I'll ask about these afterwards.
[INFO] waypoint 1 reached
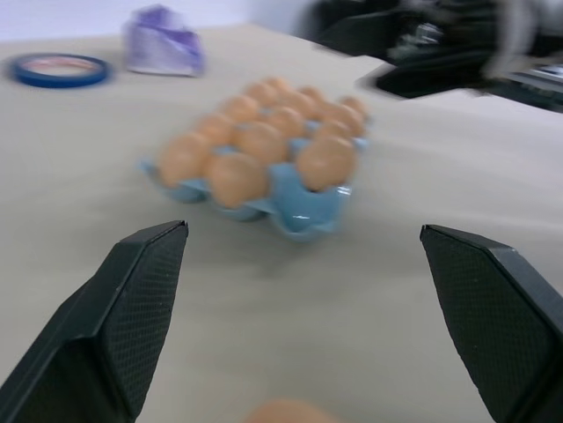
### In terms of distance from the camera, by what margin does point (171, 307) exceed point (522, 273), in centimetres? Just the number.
2.1

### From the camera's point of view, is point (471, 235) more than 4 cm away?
Yes

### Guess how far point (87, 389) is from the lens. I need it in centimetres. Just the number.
5.8

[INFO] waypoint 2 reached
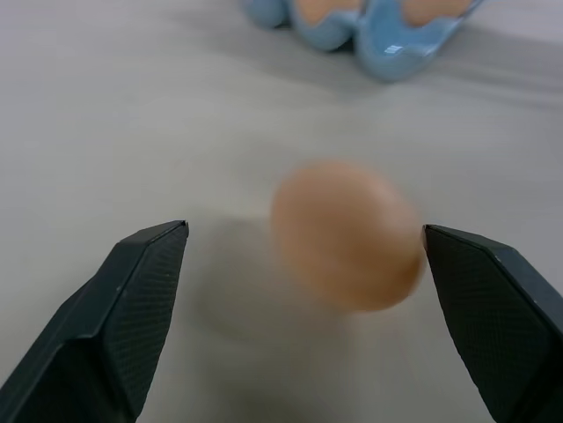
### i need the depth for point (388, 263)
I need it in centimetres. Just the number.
9.1

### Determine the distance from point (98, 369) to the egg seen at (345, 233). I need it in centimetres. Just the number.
6.1

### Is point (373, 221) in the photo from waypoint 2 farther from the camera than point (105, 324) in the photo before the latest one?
Yes

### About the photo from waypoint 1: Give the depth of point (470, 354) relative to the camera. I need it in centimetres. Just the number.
7.7

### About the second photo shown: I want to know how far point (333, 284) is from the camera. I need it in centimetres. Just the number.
9.3

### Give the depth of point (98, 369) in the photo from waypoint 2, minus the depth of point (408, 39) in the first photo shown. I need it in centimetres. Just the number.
-20.1

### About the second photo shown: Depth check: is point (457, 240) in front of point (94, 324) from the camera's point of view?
No

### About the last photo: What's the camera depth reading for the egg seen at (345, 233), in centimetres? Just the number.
9.1

